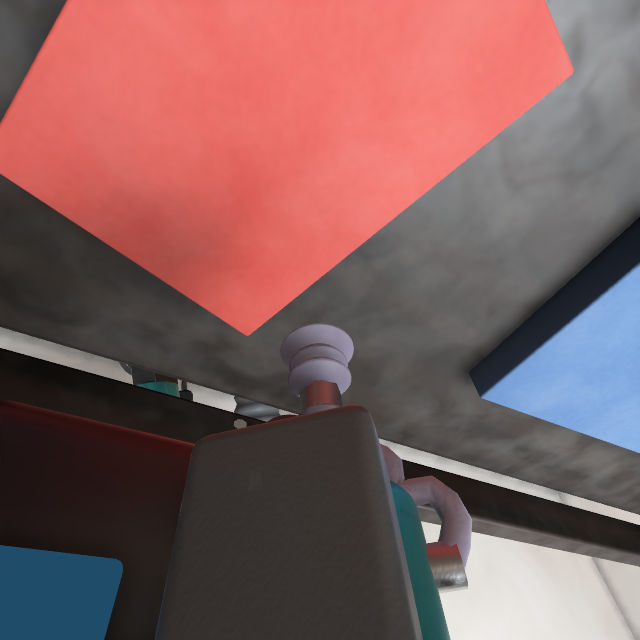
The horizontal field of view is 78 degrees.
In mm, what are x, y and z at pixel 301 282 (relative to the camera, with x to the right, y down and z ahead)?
(-11, -22, 237)

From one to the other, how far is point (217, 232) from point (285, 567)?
0.615 ft

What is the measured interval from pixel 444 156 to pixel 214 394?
1343 millimetres

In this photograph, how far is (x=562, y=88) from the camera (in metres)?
0.198

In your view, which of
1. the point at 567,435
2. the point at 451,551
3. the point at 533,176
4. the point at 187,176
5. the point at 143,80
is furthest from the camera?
the point at 567,435

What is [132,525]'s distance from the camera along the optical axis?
11.2 cm

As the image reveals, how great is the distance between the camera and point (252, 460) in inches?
2.45

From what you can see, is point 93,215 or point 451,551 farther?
point 93,215

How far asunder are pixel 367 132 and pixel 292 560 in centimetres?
18.1

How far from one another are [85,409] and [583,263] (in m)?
0.359

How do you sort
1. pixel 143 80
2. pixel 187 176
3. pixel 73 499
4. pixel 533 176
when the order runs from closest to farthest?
pixel 73 499 < pixel 143 80 < pixel 187 176 < pixel 533 176

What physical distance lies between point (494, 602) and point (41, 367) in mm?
1702

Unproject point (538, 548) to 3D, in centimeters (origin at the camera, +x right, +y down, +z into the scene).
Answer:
(95.6, 100.0, 173.9)

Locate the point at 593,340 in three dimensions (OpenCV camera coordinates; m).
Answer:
(0.192, 0.014, 0.278)

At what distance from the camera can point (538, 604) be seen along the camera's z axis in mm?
1515

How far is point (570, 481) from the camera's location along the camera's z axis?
1.568 ft

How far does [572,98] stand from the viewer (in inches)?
7.94

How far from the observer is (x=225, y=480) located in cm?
6.1

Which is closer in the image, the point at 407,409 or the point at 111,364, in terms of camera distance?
the point at 407,409

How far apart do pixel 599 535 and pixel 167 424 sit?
54.7 centimetres

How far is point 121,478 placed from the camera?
0.119m

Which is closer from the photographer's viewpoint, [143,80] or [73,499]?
[73,499]

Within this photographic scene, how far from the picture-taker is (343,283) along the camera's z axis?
0.267 m
